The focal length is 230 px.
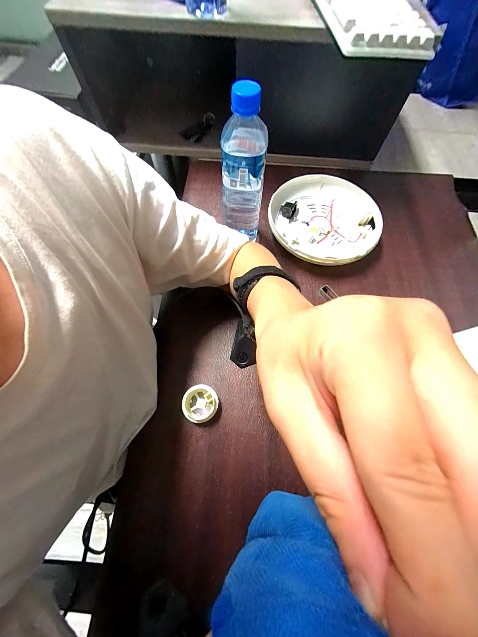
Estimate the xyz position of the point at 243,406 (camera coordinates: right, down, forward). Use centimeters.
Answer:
(0.6, 12.6, 32.7)

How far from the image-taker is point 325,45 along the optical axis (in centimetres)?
34.0

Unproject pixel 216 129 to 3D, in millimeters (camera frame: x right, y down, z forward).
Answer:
(-56, -463, 562)

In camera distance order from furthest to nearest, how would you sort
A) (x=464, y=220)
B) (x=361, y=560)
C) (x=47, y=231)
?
(x=464, y=220) → (x=47, y=231) → (x=361, y=560)

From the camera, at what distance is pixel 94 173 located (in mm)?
184

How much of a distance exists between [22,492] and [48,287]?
0.145 m

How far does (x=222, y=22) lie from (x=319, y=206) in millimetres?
309

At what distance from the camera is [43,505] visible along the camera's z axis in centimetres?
17.6

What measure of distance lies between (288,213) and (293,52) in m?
0.238

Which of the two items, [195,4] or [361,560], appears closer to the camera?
[361,560]

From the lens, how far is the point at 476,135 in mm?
603

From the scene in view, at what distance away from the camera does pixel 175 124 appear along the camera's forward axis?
510mm

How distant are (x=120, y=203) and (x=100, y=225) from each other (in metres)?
0.027

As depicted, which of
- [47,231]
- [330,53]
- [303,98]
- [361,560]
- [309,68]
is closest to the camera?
[361,560]

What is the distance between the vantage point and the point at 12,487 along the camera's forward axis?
154 mm

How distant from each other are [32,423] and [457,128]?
3.426ft

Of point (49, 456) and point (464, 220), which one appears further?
point (464, 220)

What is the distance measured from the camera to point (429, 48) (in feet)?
1.014

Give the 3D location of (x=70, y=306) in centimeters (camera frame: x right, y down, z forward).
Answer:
(-13.0, -0.9, 17.7)

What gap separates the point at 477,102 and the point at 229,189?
2.956 ft

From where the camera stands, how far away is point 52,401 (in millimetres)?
169

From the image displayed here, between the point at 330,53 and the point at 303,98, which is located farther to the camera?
the point at 303,98

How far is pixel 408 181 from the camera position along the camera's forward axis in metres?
0.531
